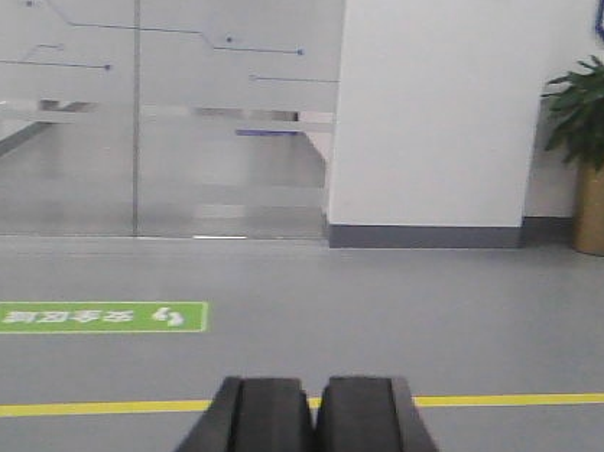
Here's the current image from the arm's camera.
Judge whether the spot at <353, 386> lies more than 0.3 meters away from the camera. (Y/N)

N.

Going by depth from the camera, is the spot at <216, 285> the nearer one relative to the spot at <220, 241>? (Y/N)

Y.

How far from the camera would you say the spot at <85, 93> is?

About 3.15 meters.

How much more remote from the camera is the spot at <165, 228> than the spot at <505, 386>?

About 1.20 meters.

